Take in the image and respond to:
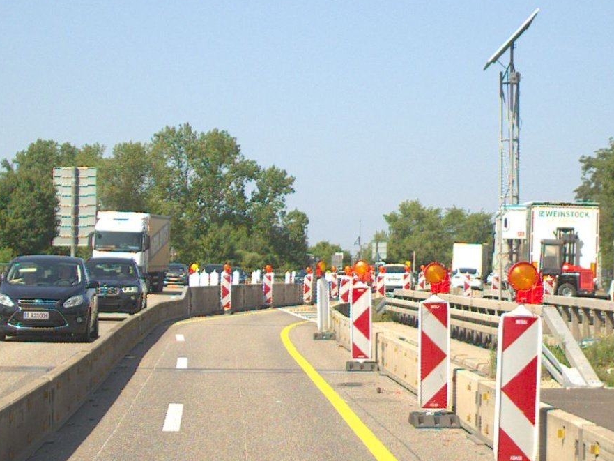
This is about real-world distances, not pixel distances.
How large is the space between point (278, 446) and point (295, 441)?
0.28m

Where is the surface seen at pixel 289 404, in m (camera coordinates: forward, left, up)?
(25.24, 0.19, -1.82)

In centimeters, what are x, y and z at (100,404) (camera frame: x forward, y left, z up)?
(2432, 211, -176)

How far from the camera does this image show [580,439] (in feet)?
52.3

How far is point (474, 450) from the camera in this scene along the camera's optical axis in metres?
19.5

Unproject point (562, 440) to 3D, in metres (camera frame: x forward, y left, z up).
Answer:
(16.43, -1.76, -1.43)

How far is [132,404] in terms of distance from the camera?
24.7 m

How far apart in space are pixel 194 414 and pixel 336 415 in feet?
4.62

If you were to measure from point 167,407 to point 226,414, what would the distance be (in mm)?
1268

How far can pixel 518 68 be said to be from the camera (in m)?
50.0

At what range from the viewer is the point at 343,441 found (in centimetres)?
2015

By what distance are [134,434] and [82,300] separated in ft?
77.7

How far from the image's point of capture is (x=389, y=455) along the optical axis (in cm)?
1897

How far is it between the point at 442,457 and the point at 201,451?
1.94m

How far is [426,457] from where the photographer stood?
18.7 meters

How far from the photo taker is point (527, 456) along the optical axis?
16443 mm

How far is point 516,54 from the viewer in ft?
162
